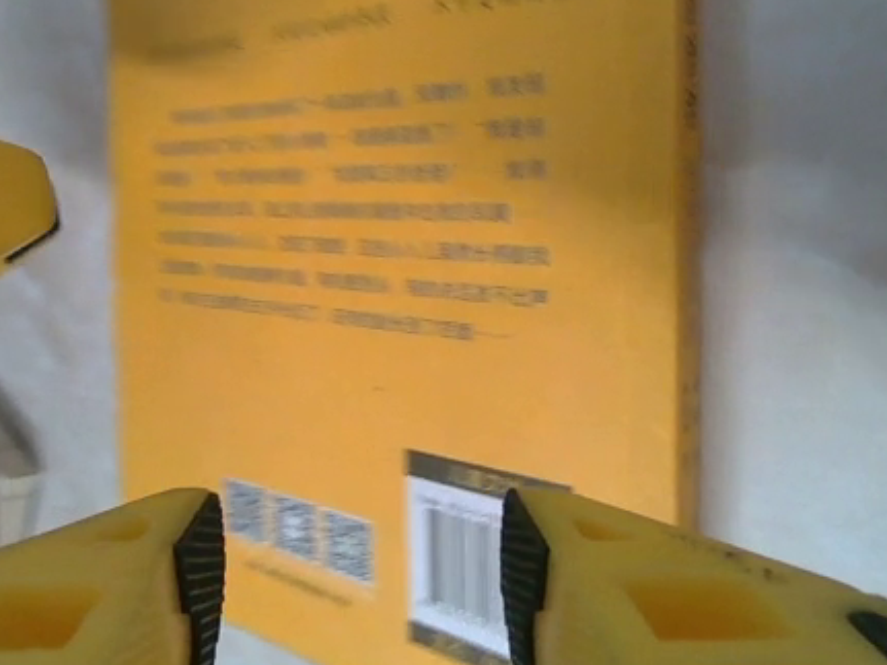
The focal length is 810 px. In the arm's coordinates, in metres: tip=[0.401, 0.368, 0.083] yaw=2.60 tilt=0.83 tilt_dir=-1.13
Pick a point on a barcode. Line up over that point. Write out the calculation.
Barcode: pixel (462, 565)
Where the gripper would land: (582, 428)
Gap right in the picture ~ -0.025 m
Gap up in the picture ~ -0.030 m
Picture right, in the arm's axes = (cos(yaw), sin(yaw)) = (cos(2.60), sin(2.60)) = (-0.857, 0.516)
Picture up, in the arm's axes = (-sin(yaw), cos(yaw)) = (-0.516, -0.857)
Move = gap right * picture right + gap up * picture up = -0.025 * (-0.857, 0.516) + (-0.030) * (-0.516, -0.857) = (0.037, 0.013) m
New position = tip + move = (0.401, 0.368) + (0.037, 0.013) = (0.438, 0.381) m
Distance to move = sqrt(0.037**2 + 0.013**2) = 0.039 m
Lined up already (within 0.02 m)? 0.039 >= 0.02, so no
